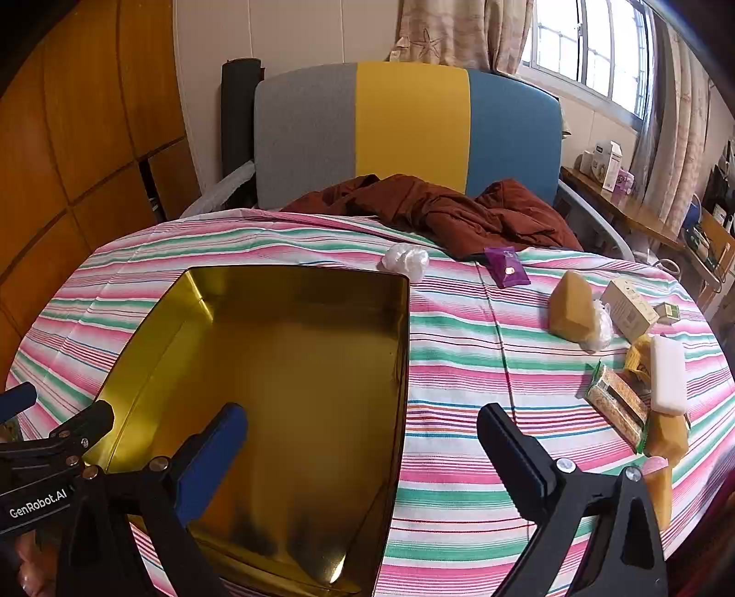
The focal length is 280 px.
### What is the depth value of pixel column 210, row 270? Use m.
0.305

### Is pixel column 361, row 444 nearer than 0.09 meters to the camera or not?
nope

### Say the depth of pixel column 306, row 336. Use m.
0.288

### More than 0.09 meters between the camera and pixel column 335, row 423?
yep

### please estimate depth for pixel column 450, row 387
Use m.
0.240

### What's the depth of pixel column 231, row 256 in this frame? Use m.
0.409

